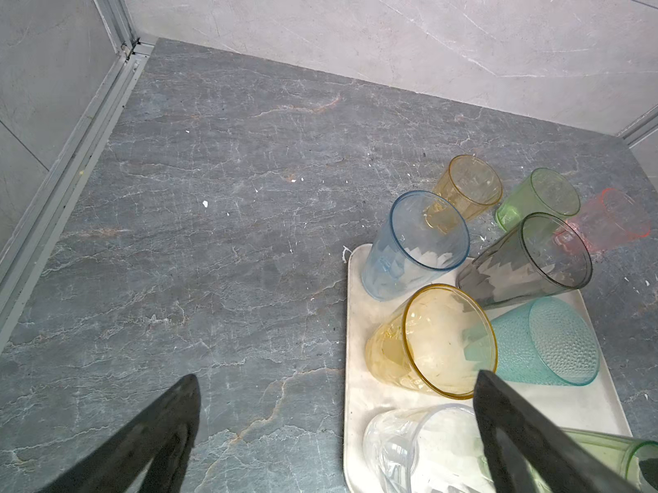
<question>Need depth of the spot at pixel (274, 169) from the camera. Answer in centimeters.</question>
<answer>approx. 43.4 centimeters</answer>
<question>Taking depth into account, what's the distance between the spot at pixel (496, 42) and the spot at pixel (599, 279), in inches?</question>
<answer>approx. 18.1 inches</answer>
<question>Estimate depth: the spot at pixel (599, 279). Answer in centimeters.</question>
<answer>approx. 46.8 centimeters</answer>
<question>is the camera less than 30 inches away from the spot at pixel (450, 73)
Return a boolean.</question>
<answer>true</answer>
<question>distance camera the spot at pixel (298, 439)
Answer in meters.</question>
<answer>approx. 0.300 meters</answer>
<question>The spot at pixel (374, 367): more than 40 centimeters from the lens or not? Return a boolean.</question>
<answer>false</answer>
